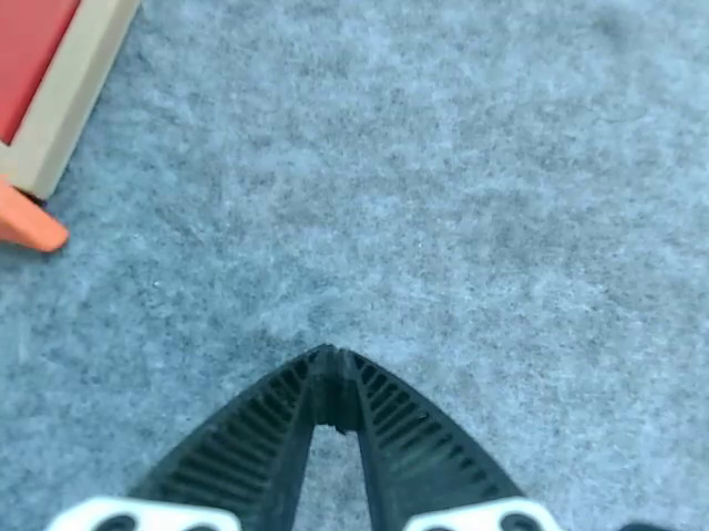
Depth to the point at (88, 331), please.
5.3 inches
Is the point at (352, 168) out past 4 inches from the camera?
yes
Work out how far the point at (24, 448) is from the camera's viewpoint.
5.1 inches
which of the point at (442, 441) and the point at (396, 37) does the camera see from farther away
the point at (396, 37)
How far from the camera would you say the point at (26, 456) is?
5.1 inches
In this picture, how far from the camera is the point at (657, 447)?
5.3 inches
